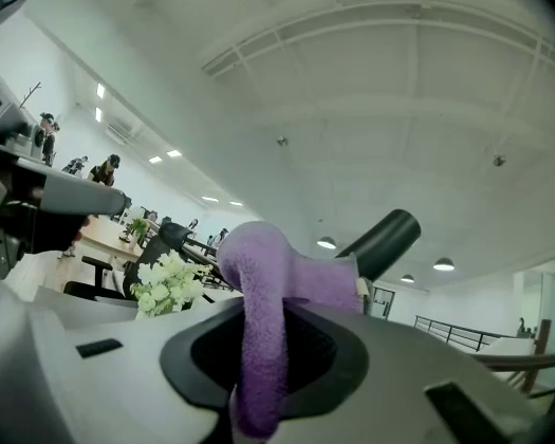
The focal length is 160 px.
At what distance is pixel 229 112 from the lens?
2.454 m

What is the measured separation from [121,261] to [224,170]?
2.609 meters

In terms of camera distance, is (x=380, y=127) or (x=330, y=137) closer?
(x=380, y=127)

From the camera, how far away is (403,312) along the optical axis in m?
5.201

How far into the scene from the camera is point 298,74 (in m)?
1.769

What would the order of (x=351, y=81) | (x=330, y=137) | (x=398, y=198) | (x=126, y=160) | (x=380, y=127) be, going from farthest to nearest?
1. (x=126, y=160)
2. (x=398, y=198)
3. (x=330, y=137)
4. (x=380, y=127)
5. (x=351, y=81)

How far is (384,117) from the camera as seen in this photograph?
1.894 m

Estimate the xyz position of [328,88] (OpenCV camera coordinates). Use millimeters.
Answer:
(757, -1906, 1837)

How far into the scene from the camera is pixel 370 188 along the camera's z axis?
3.395 meters

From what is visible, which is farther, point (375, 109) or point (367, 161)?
point (367, 161)

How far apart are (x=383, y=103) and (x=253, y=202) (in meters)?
3.179

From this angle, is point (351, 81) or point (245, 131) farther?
point (245, 131)

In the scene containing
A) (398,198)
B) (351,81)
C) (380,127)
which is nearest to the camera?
(351,81)

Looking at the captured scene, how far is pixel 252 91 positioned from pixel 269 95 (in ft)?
1.017

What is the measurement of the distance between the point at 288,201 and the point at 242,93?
3.077 metres

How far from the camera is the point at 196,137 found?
2236 mm

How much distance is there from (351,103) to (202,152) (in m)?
2.508

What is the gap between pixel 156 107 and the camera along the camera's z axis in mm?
1589

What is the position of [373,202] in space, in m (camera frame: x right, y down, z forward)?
(2.467, -0.486, 3.768)

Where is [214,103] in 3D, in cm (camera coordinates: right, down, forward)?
(-104.4, -200.2, 217.5)

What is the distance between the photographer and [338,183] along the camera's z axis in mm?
3711

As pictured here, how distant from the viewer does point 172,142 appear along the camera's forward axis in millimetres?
1994

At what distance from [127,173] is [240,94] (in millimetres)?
6030
